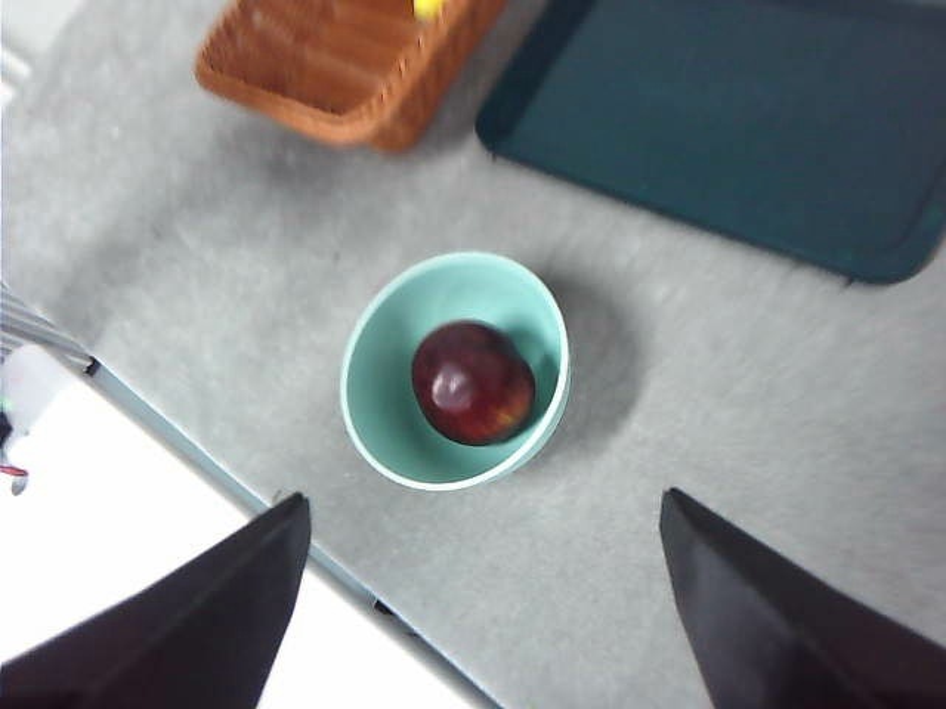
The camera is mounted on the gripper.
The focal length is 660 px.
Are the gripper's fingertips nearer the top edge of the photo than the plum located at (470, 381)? No.
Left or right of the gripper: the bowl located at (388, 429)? Left.
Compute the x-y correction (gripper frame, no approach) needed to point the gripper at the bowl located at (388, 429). Left: 5.2 centimeters and down: 9.3 centimeters.
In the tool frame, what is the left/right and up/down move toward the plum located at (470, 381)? Left: 0.7 centimeters and down: 5.3 centimeters.
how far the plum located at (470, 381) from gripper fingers Approximately 18.9 centimeters.
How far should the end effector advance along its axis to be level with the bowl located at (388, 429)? Approximately 20.9 centimeters.
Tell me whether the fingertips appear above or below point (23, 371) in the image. Below.
